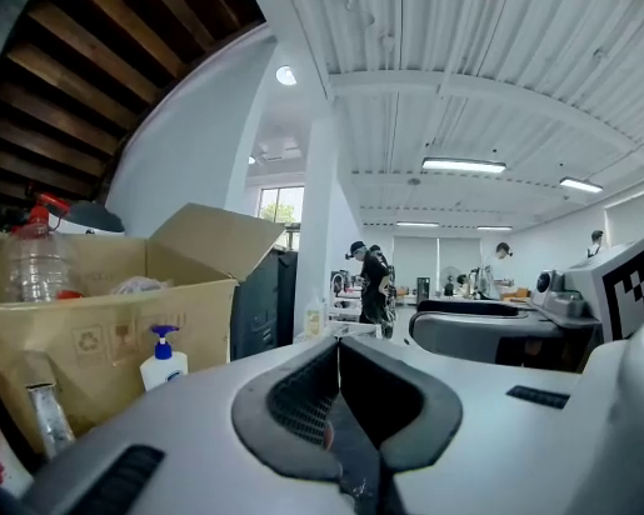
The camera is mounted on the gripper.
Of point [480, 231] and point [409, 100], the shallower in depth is point [409, 100].
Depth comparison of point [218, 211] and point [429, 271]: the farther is point [429, 271].
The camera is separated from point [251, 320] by 1.06 m.
